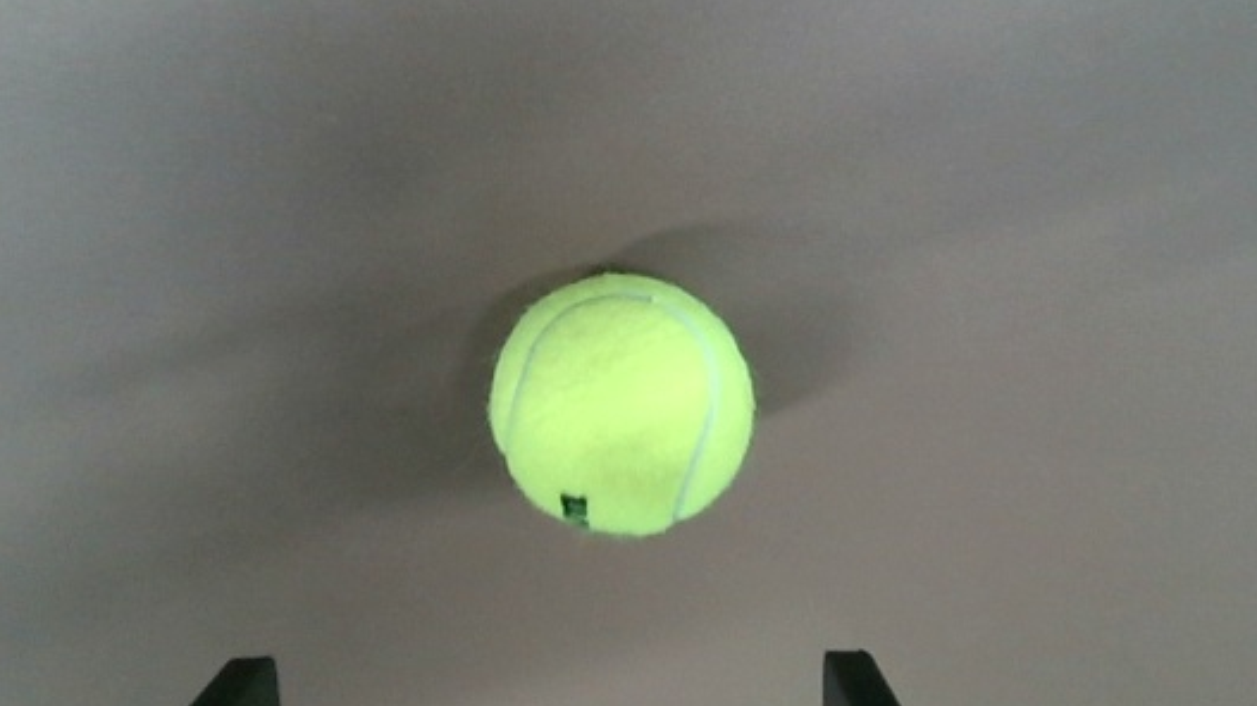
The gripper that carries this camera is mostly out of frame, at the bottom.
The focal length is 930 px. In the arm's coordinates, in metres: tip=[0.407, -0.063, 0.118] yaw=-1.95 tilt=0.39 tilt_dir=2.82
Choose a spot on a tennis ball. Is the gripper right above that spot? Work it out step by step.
Tennis ball: pixel (623, 401)
Spot straight below the gripper: (558, 461)
Offset right in the image ≈ 0.015 m
Offset up in the image ≈ 0.016 m
Image right, in the arm's axes = (cos(yaw), sin(yaw)) = (cos(-1.95), sin(-1.95)) = (-0.370, -0.929)
Image up, in the arm's axes = (-sin(yaw), cos(yaw)) = (0.929, -0.370)
Move = offset right · image right + offset up · image up = 0.015 · (-0.370, -0.929) + 0.016 · (0.929, -0.370) = (0.009, -0.020) m
Target = tip + move = (0.407, -0.063) + (0.009, -0.020) = (0.416, -0.083) m
Distance to move = √(0.009² + (-0.020)²) = 0.022 m
Lined up (within 0.02 m)? 0.022 ≥ 0.02, so no
